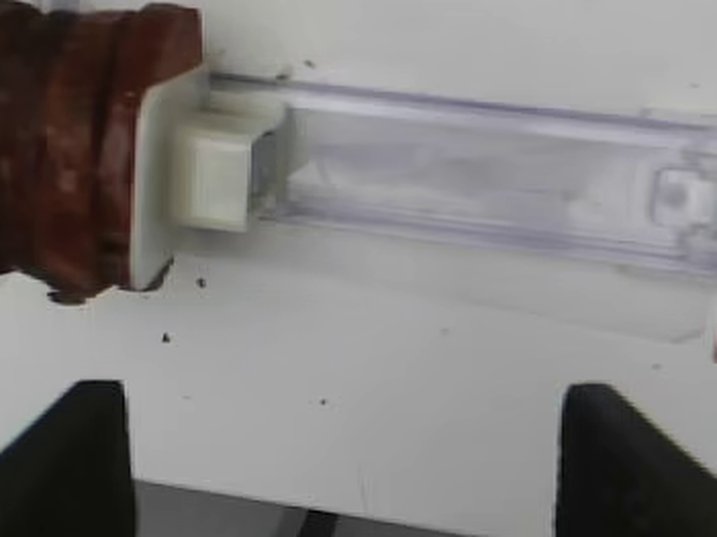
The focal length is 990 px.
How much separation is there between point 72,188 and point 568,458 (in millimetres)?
107

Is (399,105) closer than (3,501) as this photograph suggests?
No

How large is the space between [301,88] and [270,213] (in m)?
0.03

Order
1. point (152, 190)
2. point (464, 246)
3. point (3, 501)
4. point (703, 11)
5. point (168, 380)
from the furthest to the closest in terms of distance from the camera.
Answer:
point (168, 380), point (464, 246), point (703, 11), point (152, 190), point (3, 501)

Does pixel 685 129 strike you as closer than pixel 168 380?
Yes

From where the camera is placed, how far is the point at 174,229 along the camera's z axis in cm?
20.3

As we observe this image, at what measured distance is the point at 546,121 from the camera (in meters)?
0.23

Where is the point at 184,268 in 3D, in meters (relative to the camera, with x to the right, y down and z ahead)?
(-0.044, 0.000, 0.250)

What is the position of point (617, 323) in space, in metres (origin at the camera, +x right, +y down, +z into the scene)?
(0.062, 0.013, 0.240)

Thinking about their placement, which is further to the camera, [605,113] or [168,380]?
[168,380]

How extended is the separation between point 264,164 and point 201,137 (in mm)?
21

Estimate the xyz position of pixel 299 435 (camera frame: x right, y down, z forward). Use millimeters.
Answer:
(-15, 43, 261)

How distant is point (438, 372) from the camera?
0.820 ft

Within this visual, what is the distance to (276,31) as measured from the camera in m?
0.23

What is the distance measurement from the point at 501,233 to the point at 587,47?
0.155 ft

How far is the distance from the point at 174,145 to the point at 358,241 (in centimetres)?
6.3

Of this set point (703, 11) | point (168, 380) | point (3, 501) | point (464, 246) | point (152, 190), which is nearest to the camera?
point (3, 501)

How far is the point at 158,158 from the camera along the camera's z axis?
18.8 centimetres

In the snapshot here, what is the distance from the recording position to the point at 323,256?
24.4 centimetres

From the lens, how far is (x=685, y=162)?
0.23m

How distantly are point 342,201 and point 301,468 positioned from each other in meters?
0.07

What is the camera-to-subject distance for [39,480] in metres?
0.09

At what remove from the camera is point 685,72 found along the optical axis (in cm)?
22.0
